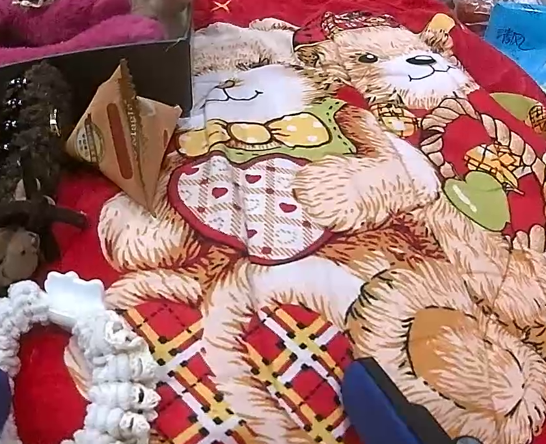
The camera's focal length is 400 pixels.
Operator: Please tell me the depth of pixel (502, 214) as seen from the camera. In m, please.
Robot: Looks like 0.165 m.
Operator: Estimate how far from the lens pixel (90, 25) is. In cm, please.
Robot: Roughly 17.8 cm.
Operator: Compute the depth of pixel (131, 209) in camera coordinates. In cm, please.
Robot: Approximately 14.8 cm.
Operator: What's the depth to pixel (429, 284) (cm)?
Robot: That's 13.6 cm.
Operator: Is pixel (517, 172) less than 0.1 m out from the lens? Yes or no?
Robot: no
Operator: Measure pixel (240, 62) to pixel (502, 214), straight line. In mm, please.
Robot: Somewhere around 169 mm.
